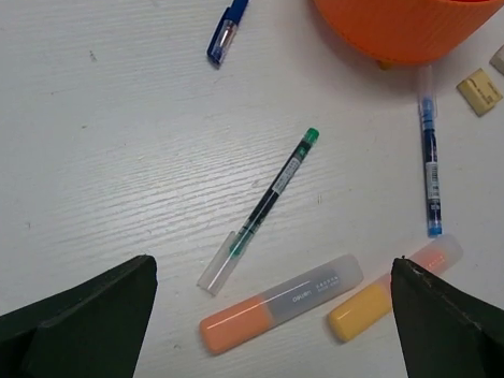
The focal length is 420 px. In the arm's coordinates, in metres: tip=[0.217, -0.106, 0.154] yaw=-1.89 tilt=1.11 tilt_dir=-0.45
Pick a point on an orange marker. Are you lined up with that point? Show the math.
Orange marker: at (281, 304)
Going straight down, the gripper lands at: (228, 287)
Gap right in the picture ≈ 0.034 m
Gap up in the picture ≈ -0.012 m
Picture right, in the arm's axes = (cos(yaw), sin(yaw)) = (cos(-1.89), sin(-1.89)) = (-0.314, -0.949)
Picture up, in the arm's axes = (-sin(yaw), cos(yaw)) = (0.949, -0.314)
Move = gap right × picture right + gap up × picture up = 0.034 × (-0.314, -0.949) + (-0.012) × (0.949, -0.314) = (-0.022, -0.028) m
New position = tip + move = (0.217, -0.106) + (-0.022, -0.028) = (0.195, -0.134) m
Length of the move = √((-0.022)² + (-0.028)²) = 0.036 m
Lined up (within 0.02 m)? 0.036 ≥ 0.02, so no
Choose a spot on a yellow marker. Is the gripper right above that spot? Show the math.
Yellow marker: at (380, 300)
Going straight down, the gripper lands at: (228, 287)
Gap right in the picture ≈ 0.104 m
Gap up in the picture ≈ -0.009 m
Picture right, in the arm's axes = (cos(yaw), sin(yaw)) = (cos(-1.89), sin(-1.89)) = (-0.314, -0.949)
Picture up, in the arm's axes = (-sin(yaw), cos(yaw)) = (0.949, -0.314)
Move = gap right × picture right + gap up × picture up = 0.104 × (-0.314, -0.949) + (-0.009) × (0.949, -0.314) = (-0.041, -0.096) m
New position = tip + move = (0.217, -0.106) + (-0.041, -0.096) = (0.176, -0.202) m
Length of the move = √((-0.041)² + (-0.096)²) = 0.104 m
Lined up (within 0.02 m)? 0.104 ≥ 0.02, so no
